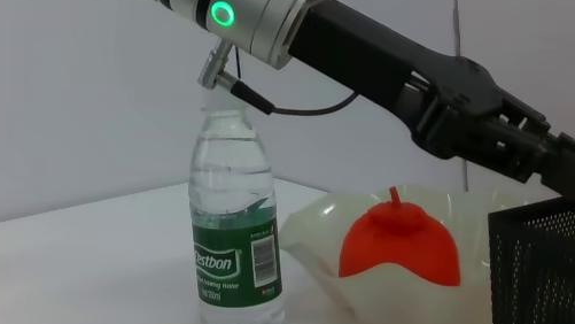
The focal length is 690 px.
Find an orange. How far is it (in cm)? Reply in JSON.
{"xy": [399, 247], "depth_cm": 49.1}
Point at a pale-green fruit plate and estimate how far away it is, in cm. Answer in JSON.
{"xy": [327, 245], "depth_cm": 54.9}
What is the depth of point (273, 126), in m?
0.935
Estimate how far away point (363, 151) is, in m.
0.777
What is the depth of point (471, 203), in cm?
58.3
